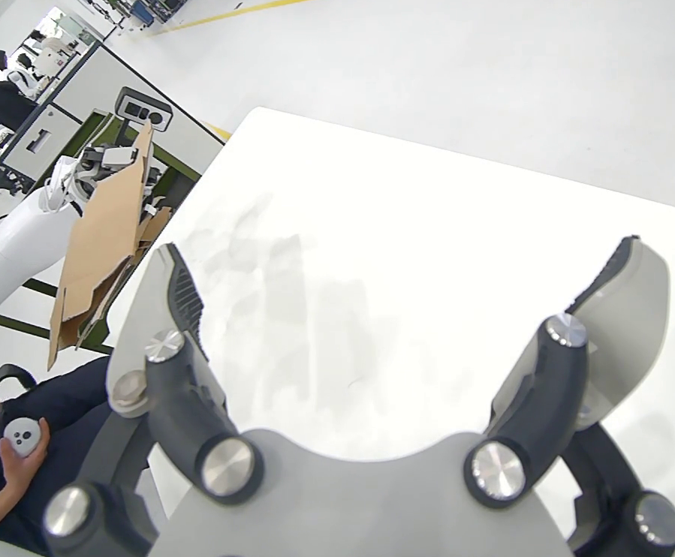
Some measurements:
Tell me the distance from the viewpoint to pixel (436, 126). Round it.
57 in

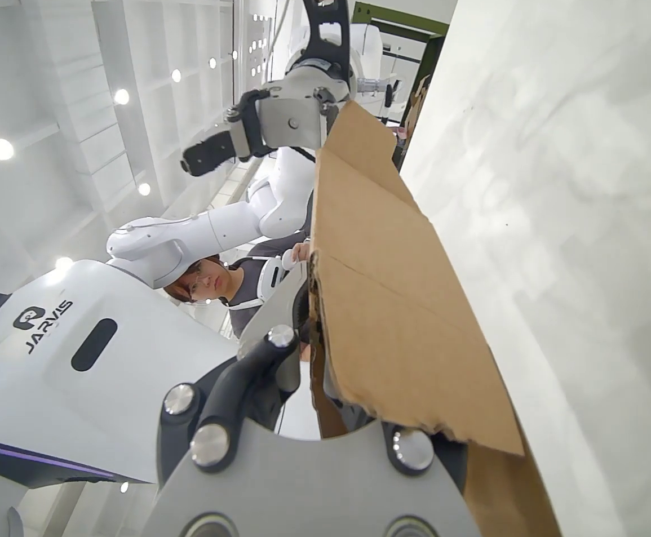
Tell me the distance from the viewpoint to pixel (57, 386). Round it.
11 in

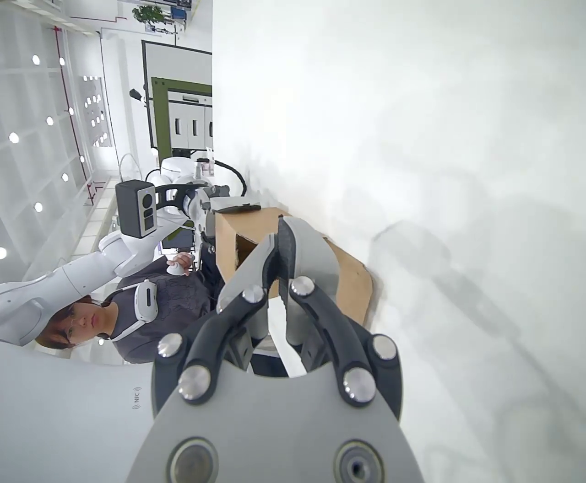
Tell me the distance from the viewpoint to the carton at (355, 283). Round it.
6 in

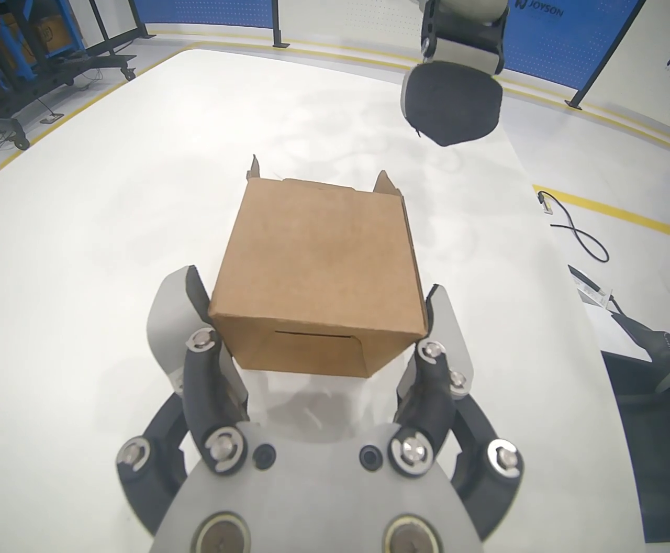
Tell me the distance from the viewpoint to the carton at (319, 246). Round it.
4 in

